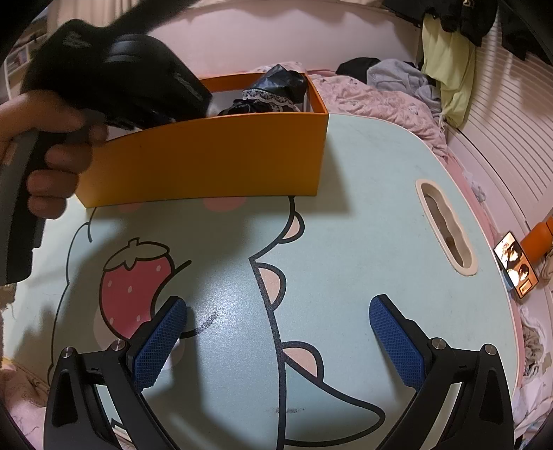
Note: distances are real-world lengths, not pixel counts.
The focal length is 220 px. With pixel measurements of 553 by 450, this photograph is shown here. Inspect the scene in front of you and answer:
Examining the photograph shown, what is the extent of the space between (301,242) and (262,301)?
0.046 metres

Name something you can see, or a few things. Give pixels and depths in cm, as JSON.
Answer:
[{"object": "pale blue cartoon-printed desk", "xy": [366, 214], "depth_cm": 15.3}]

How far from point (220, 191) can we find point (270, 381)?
132mm

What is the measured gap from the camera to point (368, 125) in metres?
0.248

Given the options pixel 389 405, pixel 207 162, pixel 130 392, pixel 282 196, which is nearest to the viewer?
pixel 130 392

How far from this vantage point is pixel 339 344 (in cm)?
9.7

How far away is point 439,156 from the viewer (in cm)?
58.8

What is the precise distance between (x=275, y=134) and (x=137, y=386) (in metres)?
0.143

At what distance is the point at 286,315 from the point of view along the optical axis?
108 mm

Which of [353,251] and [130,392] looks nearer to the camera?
[130,392]

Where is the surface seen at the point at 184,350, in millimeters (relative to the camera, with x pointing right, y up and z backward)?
(-50, -67, -95)

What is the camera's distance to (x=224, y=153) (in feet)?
0.438

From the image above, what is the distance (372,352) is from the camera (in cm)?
9.2

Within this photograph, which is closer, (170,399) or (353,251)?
(170,399)

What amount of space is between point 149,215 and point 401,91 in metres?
1.128

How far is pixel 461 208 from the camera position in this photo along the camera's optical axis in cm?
15.6

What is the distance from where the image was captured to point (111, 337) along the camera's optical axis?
0.094 meters

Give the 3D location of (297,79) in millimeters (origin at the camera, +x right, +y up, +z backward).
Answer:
(17, 120, -149)
